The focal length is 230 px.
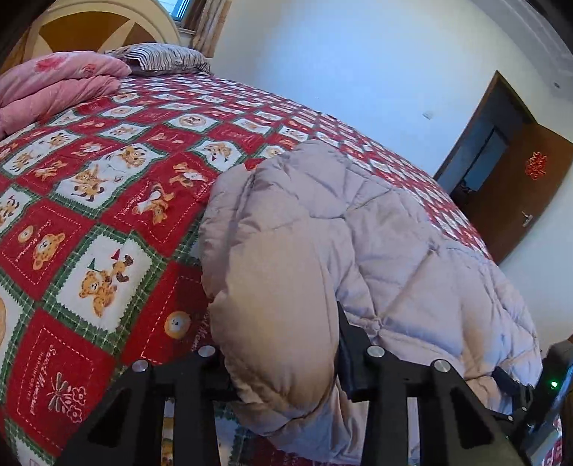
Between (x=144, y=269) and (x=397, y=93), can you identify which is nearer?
(x=144, y=269)

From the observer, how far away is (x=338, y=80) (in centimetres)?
164.1

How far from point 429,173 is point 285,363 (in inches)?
98.92

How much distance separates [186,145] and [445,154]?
243.5 cm

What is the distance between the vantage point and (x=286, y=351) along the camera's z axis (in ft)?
0.245

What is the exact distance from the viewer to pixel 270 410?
66 mm

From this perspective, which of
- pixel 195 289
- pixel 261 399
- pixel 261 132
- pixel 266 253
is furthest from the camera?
pixel 261 132

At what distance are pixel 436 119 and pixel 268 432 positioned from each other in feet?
8.044

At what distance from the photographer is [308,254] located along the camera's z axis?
109mm

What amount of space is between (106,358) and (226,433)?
81 mm

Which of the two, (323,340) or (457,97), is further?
(457,97)

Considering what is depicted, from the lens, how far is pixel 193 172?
26.3 centimetres

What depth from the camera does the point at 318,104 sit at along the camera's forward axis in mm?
1799

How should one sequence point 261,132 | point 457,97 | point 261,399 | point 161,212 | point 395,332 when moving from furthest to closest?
1. point 457,97
2. point 261,132
3. point 161,212
4. point 395,332
5. point 261,399

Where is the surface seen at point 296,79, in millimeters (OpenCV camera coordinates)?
(79, -1349, 1678)

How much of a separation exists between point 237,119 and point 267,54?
5.557ft

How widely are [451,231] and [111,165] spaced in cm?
76.0

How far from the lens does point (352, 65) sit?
1.530m

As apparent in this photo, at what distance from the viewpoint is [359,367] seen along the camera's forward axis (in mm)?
68

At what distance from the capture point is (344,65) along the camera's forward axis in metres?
1.546

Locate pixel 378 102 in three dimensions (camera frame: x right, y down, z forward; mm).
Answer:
(811, -1189, 1702)

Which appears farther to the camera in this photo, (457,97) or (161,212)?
(457,97)

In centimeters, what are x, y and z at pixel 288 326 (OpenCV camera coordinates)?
(0.1, 3.5, 8.1)
